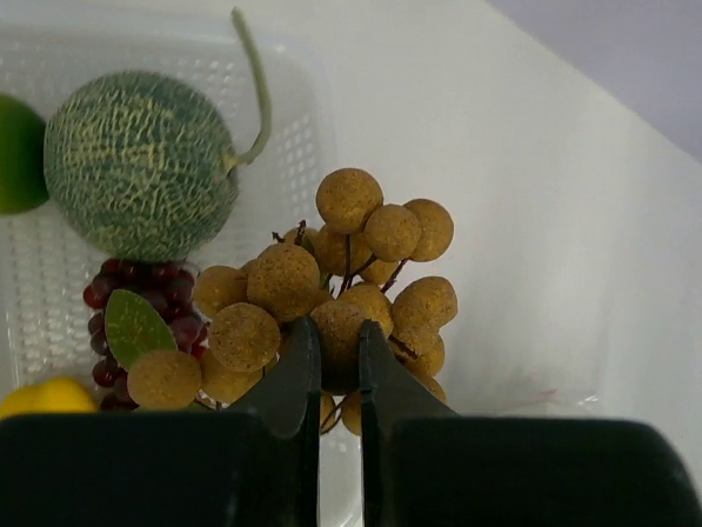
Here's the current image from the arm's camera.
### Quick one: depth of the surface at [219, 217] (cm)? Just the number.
29.6

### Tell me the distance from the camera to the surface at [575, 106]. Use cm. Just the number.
58.2

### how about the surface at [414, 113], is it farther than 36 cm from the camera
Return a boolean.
True

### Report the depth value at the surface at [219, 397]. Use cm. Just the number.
17.7

